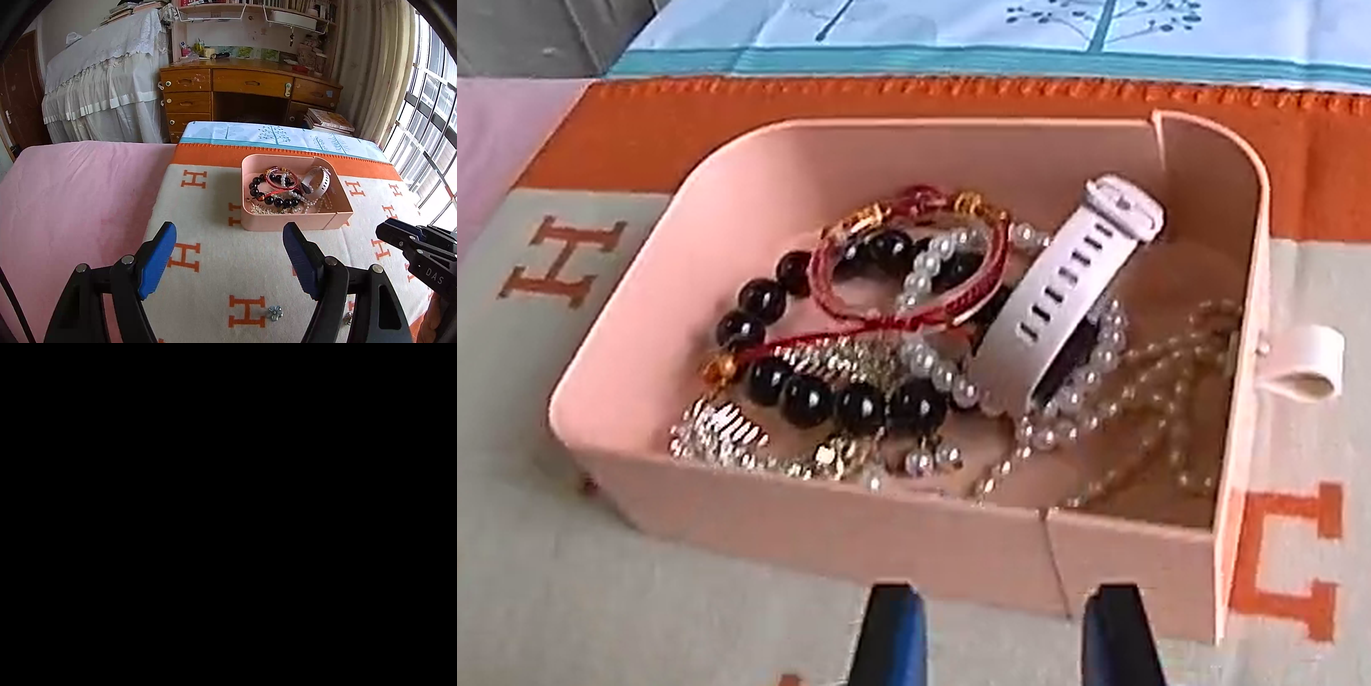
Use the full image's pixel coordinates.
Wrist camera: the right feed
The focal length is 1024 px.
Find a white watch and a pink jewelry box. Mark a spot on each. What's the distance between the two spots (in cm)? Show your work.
White watch: at (1066, 281), depth ~ 22.7 cm
Pink jewelry box: at (832, 519), depth ~ 22.9 cm
Offset across the image ~ 7.5 cm
Depth offset = 22.9 - 22.7 = 0.2 cm
Distance = sqrt(offset across the image**2 + depth offset**2) = sqrt(7.5**2 + 0.2**2) = 7.5 cm
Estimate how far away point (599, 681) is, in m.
0.247
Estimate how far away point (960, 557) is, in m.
0.226
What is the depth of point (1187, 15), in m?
0.395
